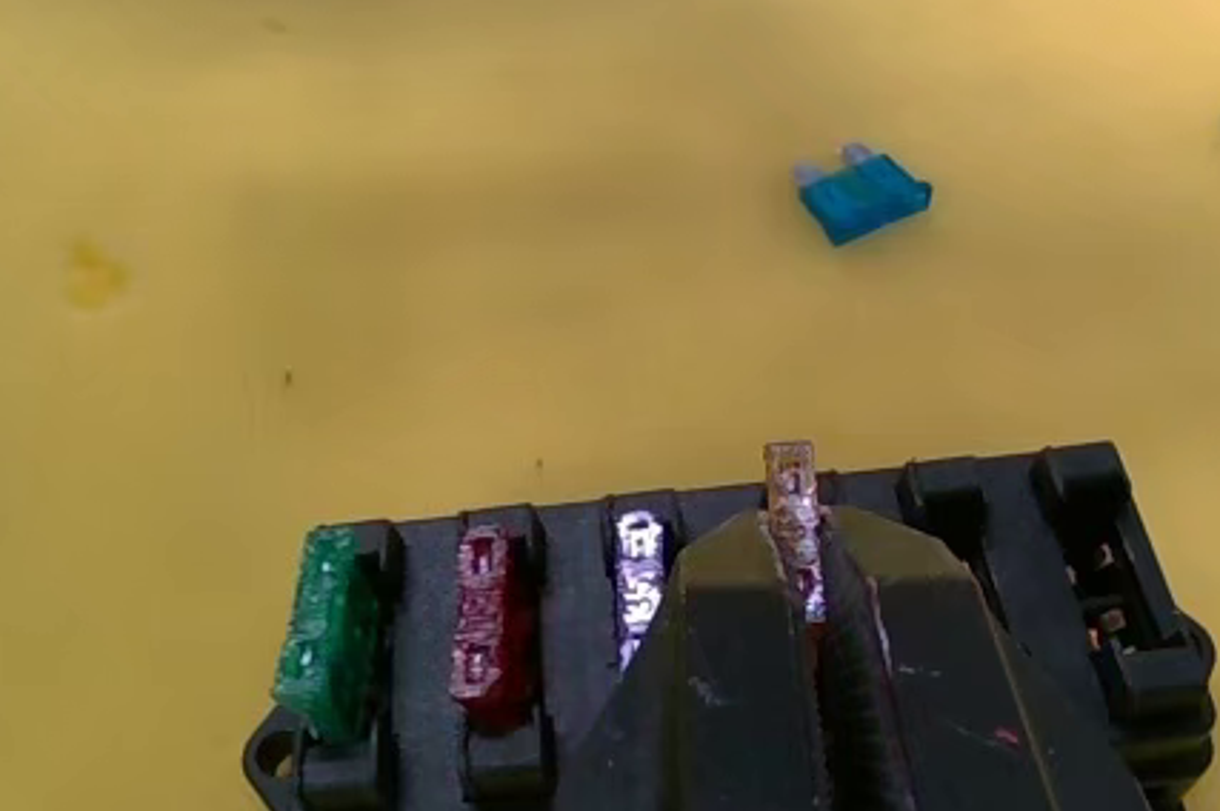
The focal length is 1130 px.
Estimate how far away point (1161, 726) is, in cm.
11.3
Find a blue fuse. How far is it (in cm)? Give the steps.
Pixel: (864, 198)
Endpoints: (808, 210), (905, 168)
Apparent span = sqrt((905 - 808)^2 + (210 - 168)^2) = 106 px
True span: about 1.8 cm
Distance from the camera = focal length * true span / apparent span = 1130 * 1.8 / 106 = 19.2 cm
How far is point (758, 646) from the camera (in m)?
0.07
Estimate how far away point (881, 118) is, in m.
0.20
